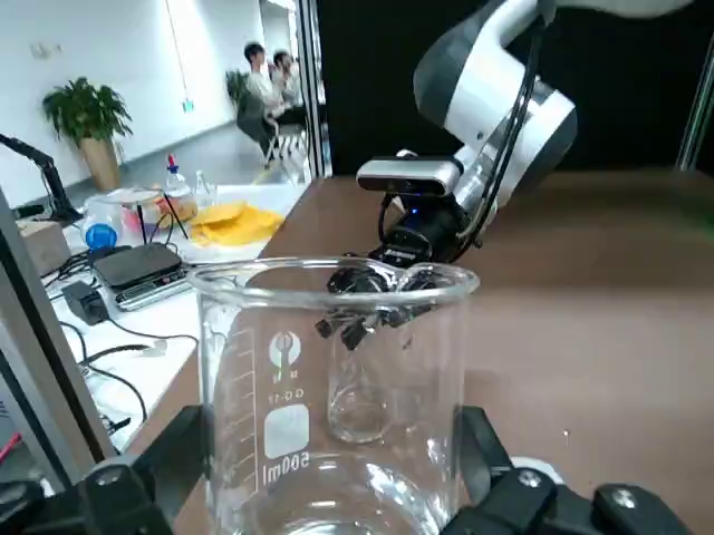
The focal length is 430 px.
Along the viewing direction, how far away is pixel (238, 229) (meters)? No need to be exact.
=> Approx. 1.04 m
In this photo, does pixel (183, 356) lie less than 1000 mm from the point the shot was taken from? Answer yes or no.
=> Yes
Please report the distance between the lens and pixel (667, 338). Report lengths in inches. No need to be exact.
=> Approx. 23 in
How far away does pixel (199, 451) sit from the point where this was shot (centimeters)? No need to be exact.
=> Approx. 13 cm
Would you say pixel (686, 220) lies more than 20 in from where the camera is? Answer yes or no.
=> Yes
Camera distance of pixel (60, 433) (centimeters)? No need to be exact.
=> Approx. 34 cm
